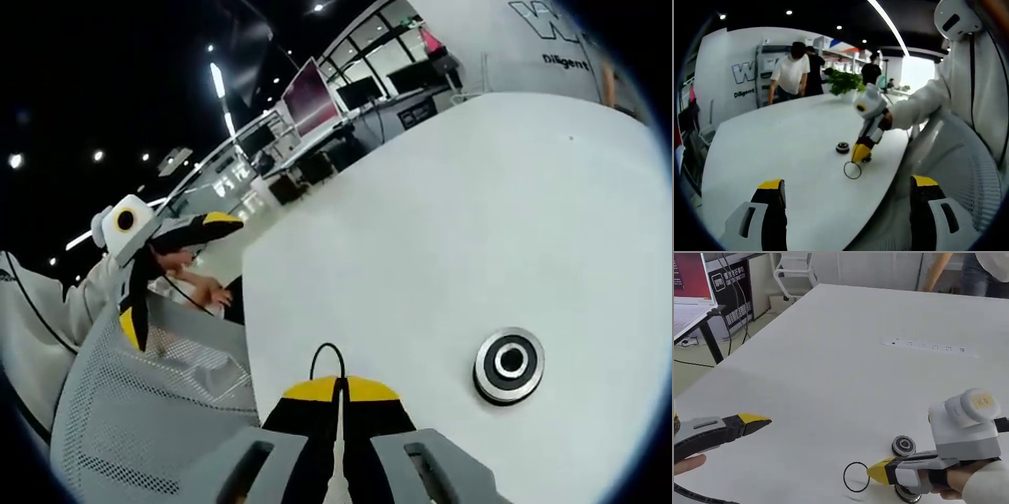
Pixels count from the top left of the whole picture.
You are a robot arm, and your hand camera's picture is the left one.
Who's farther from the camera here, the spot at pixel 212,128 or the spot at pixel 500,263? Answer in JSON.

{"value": "spot at pixel 212,128"}

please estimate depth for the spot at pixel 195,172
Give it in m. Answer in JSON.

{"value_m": 3.68}

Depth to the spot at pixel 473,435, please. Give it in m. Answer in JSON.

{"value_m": 0.08}

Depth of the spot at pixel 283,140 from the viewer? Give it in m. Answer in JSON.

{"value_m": 3.47}

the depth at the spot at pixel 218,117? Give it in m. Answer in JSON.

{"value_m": 2.94}

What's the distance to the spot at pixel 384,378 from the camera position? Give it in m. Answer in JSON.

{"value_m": 0.14}

